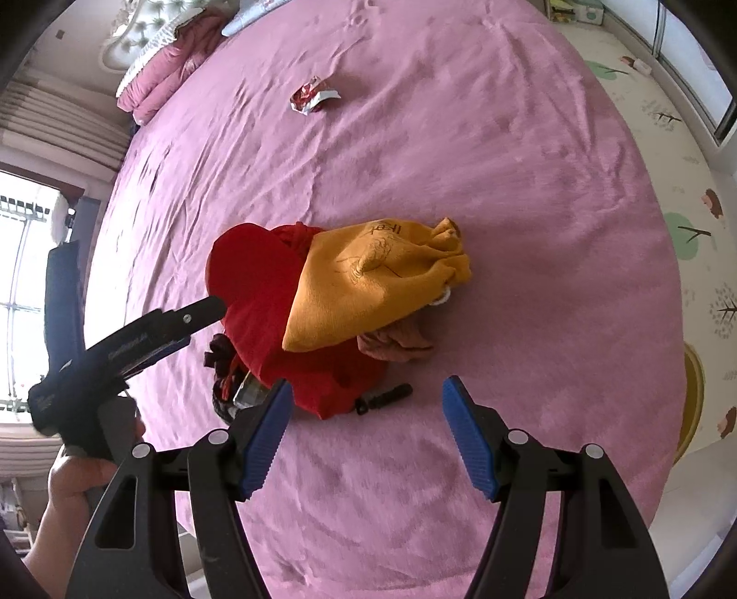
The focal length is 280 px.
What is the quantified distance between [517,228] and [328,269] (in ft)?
0.52

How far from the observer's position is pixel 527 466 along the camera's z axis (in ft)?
0.20

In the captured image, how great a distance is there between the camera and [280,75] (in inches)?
15.00

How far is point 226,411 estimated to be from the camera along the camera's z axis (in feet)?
0.83

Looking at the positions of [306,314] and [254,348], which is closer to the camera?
[306,314]

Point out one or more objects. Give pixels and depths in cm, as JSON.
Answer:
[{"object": "bedspread", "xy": [460, 161], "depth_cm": 22.7}]

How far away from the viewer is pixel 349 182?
0.900ft

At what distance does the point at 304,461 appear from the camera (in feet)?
0.83

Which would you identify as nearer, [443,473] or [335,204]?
[443,473]

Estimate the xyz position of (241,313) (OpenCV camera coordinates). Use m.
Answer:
(-0.114, 0.003, 0.239)

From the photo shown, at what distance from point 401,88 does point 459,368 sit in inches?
12.45

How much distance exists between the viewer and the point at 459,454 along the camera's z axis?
0.648 feet

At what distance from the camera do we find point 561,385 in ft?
0.57

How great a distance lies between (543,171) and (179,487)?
31.2 cm

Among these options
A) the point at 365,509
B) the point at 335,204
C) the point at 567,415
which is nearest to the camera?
the point at 567,415

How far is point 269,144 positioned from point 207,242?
176mm

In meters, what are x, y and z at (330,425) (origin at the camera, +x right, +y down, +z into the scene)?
(-0.034, 0.108, 0.247)

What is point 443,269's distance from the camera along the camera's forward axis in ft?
0.60
